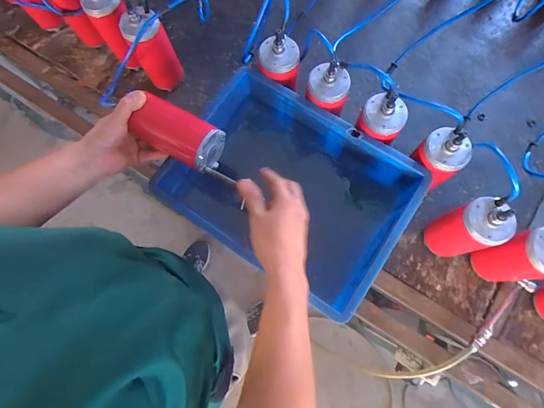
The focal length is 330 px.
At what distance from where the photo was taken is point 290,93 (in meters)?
0.587

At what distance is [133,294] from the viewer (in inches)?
12.20

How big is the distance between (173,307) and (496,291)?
0.614 metres

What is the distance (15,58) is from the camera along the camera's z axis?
80.1 centimetres

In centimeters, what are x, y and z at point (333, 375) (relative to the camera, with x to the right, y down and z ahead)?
(24.8, 68.7, 130.9)

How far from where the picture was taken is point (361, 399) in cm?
126.7

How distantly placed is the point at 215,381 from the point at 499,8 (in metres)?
1.016

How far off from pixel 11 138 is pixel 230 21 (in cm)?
165.7

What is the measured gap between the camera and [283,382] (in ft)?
1.169

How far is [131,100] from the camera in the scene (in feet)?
1.636

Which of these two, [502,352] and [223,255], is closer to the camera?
[502,352]

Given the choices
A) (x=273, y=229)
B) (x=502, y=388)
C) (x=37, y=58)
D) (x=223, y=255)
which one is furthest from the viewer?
(x=223, y=255)

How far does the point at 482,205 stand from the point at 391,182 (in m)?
0.163

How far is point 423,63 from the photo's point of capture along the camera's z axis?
0.749 meters

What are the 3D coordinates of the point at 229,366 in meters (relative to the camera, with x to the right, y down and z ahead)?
(-0.068, 0.261, 0.525)

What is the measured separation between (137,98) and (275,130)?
30.3 cm

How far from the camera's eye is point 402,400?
124.3 centimetres

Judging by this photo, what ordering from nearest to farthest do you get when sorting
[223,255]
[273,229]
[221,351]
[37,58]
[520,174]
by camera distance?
[273,229] → [221,351] → [520,174] → [37,58] → [223,255]

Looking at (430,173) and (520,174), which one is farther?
(520,174)

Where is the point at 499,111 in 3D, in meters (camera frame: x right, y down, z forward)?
(0.503, -0.204, 0.721)

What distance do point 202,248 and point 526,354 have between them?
3.705 ft

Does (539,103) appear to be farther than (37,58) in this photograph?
No

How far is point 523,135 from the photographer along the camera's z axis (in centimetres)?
70.6
